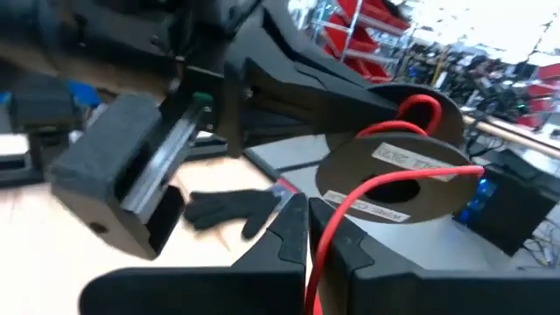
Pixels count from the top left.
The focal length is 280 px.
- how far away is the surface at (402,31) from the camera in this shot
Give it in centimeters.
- It's about 323 centimeters away.
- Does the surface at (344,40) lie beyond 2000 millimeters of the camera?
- yes
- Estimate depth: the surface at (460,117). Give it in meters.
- About 0.12 meters.
